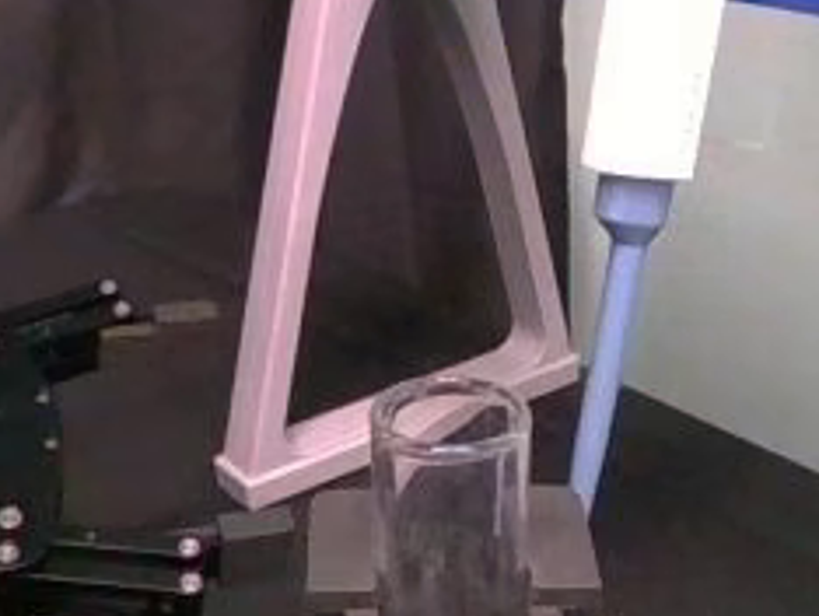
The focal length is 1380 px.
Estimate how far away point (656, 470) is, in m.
0.526
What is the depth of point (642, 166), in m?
0.338
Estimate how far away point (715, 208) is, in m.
0.903
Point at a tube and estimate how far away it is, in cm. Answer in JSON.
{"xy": [456, 495], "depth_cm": 14.1}
